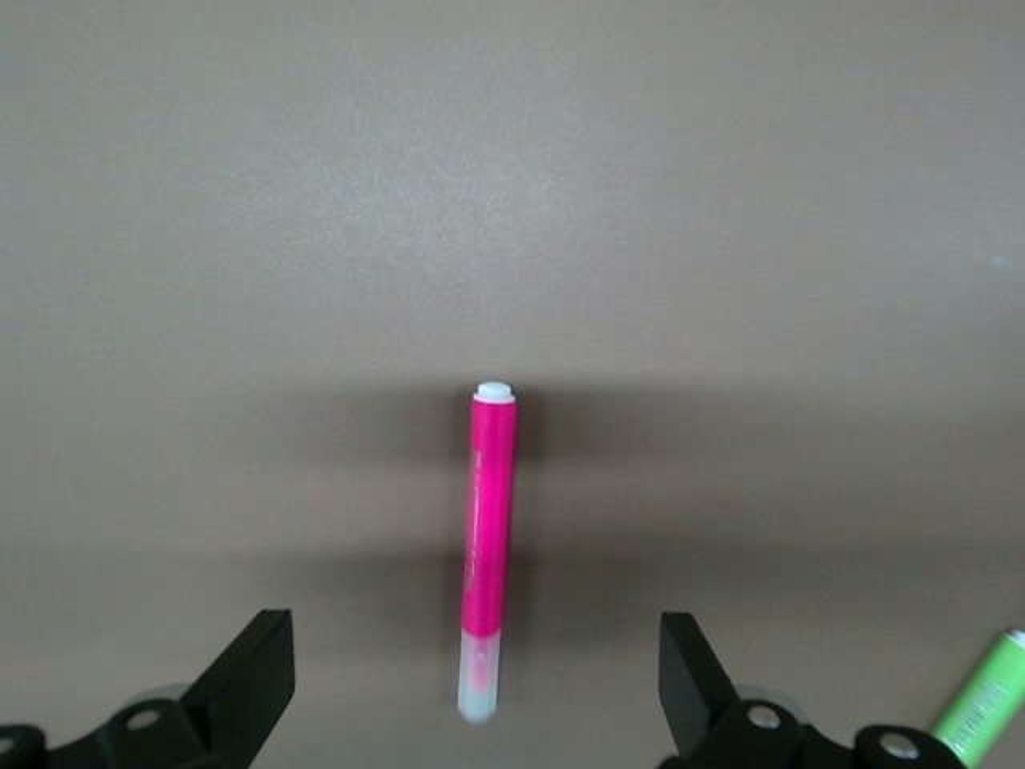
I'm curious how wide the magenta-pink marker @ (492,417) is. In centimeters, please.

~1.5 centimetres

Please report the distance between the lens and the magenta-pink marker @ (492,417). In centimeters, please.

~21.6 centimetres

